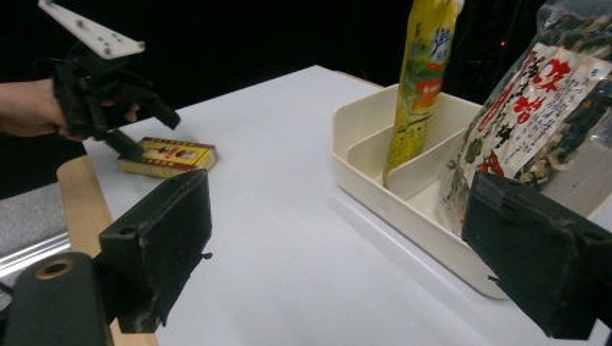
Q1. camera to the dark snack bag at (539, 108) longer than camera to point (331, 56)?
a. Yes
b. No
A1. b

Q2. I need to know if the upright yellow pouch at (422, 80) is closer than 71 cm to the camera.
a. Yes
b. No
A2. a

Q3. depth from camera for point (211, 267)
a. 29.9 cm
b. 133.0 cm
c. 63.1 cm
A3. a

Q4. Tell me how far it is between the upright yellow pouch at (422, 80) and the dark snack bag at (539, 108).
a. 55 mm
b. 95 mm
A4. b

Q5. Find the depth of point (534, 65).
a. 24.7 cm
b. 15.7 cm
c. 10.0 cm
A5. a

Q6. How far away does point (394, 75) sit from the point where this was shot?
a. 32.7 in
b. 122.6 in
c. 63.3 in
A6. c

